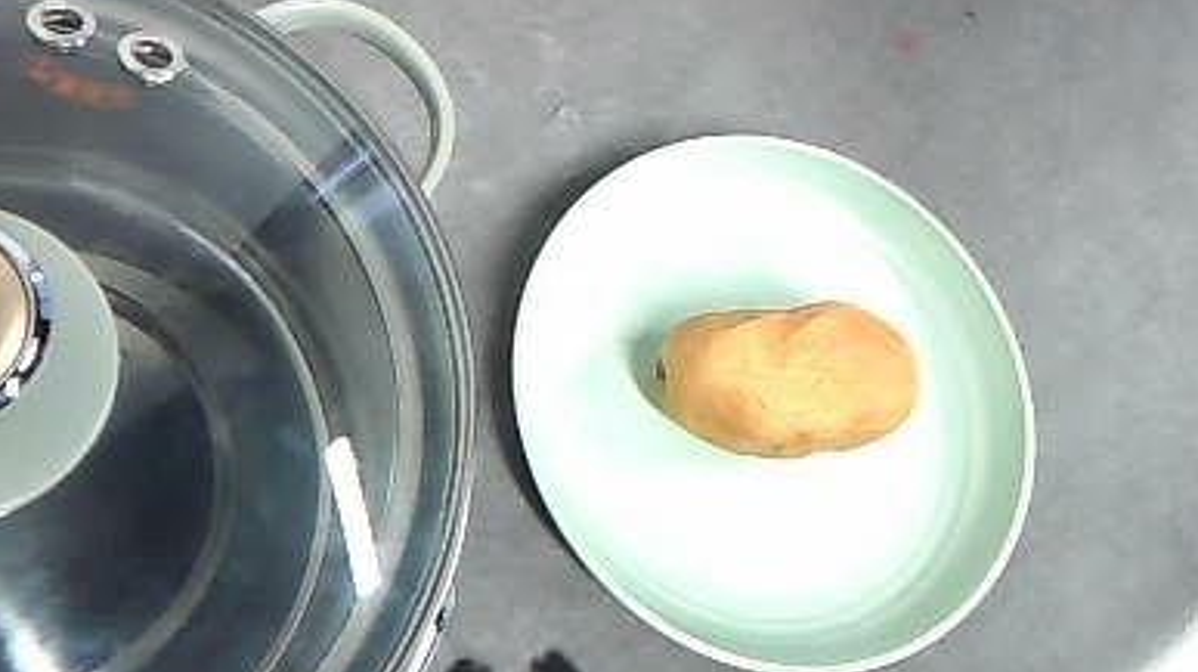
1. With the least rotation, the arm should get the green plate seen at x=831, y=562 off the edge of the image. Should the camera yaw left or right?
left
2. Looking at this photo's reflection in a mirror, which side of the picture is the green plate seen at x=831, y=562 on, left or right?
left
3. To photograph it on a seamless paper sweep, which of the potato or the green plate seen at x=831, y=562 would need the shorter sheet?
the potato
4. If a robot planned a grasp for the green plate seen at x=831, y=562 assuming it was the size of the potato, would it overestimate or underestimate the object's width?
underestimate
